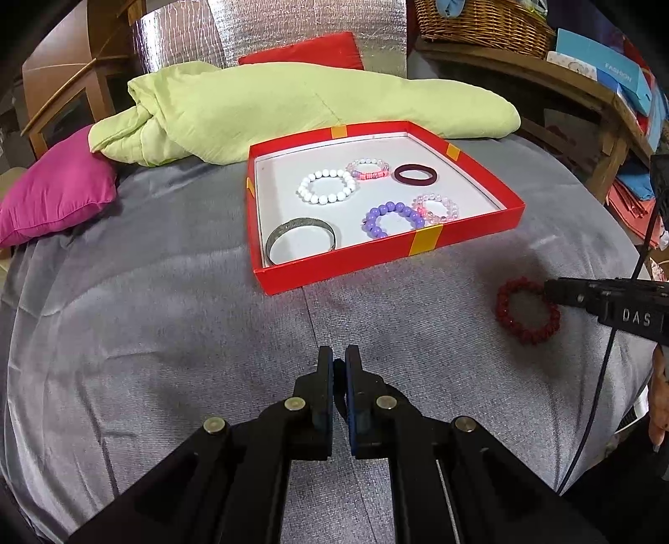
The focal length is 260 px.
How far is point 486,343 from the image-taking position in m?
0.15

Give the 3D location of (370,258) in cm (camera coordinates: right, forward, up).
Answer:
(2.8, 19.5, 2.2)

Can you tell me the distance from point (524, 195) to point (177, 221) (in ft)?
1.55

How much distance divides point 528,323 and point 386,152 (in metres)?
0.29

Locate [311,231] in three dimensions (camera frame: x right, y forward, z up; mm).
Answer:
(-21, 234, 52)

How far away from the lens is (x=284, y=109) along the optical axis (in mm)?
326

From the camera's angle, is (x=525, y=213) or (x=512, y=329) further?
(x=525, y=213)

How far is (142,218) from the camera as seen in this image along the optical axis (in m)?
0.32

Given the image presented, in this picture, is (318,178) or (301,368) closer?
(301,368)

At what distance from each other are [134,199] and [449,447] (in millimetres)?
566

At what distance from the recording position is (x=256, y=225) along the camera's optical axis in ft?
0.77

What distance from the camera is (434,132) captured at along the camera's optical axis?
14.48 inches

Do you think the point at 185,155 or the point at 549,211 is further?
the point at 185,155

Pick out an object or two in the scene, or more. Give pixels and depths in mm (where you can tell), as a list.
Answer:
- green quilt (293, 109): 329 mm
- grey bedcover (167, 318): 188 mm
- pink cushion (54, 197)

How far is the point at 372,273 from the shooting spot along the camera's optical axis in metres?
0.20

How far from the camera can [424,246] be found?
0.20 meters

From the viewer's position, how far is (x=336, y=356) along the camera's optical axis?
0.16 meters

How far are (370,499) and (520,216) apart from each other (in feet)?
0.92
